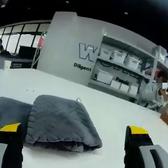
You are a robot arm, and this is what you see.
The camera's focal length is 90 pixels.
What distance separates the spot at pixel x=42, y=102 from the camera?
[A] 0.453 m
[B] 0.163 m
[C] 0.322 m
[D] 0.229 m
[D] 0.229 m
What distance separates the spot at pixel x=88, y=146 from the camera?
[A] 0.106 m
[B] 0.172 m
[B] 0.172 m
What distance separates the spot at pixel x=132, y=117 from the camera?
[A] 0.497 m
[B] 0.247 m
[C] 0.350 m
[A] 0.497 m
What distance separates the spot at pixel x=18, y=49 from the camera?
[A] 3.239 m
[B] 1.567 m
[A] 3.239 m
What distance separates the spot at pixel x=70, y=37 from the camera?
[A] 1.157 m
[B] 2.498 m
[B] 2.498 m
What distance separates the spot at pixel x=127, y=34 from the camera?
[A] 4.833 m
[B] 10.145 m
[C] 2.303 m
[C] 2.303 m
